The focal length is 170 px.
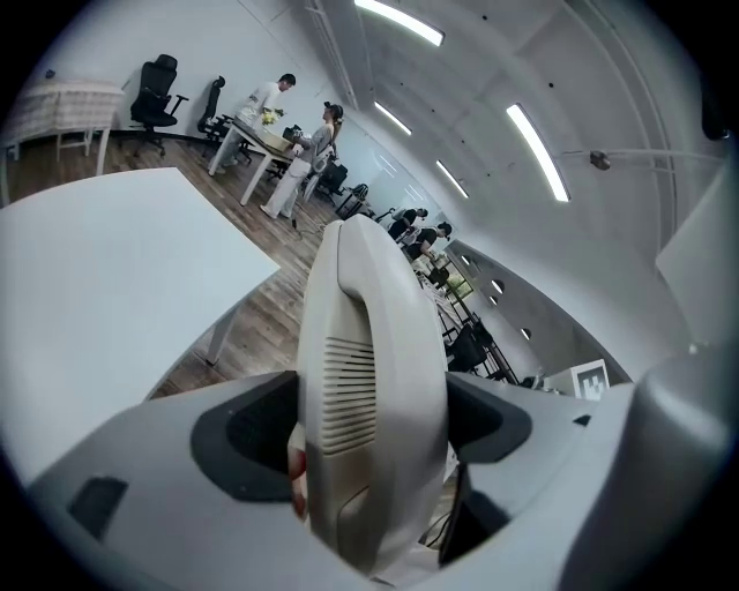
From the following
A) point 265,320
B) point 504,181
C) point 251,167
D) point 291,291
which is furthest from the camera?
point 504,181

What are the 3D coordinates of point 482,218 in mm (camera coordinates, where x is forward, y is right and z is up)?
(4704, 3541, 2323)

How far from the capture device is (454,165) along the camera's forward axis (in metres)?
4.069

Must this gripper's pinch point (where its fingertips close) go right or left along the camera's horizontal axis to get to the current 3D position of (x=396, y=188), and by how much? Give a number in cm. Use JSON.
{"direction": "right", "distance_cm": 81.6}

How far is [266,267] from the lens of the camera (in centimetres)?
47.6

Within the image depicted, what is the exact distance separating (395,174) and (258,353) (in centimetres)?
563.9

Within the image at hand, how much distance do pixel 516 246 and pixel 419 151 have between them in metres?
3.880

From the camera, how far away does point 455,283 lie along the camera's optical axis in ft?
17.133

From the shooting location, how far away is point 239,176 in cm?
202.8

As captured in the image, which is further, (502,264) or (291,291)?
(502,264)

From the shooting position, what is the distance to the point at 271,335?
3.647ft

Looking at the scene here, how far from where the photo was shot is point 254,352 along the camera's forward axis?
0.942 metres

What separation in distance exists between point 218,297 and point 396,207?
5.506 metres

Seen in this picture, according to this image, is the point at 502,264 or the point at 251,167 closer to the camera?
the point at 251,167

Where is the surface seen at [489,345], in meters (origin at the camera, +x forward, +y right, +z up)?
(1.663, 1.317, -0.592)

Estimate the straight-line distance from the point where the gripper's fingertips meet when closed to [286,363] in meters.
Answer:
1.194

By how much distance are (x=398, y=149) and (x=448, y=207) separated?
239.2 centimetres

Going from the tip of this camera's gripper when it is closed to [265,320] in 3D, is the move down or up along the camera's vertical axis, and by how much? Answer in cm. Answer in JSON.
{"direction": "down", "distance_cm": 15.0}

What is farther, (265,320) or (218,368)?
(265,320)

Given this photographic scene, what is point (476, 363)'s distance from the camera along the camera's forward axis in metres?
1.679

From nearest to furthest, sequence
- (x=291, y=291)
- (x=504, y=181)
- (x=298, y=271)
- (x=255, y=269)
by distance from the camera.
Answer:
(x=255, y=269) → (x=291, y=291) → (x=298, y=271) → (x=504, y=181)

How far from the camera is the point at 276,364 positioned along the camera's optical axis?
1007mm

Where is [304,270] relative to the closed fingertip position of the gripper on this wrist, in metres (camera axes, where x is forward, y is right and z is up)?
(1.763, -0.739, 0.295)

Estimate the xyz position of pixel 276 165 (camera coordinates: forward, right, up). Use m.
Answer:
(2.691, -1.794, 2.449)

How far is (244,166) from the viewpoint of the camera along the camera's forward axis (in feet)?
7.568

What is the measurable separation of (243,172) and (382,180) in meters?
3.846

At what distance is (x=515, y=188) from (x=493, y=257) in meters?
1.694
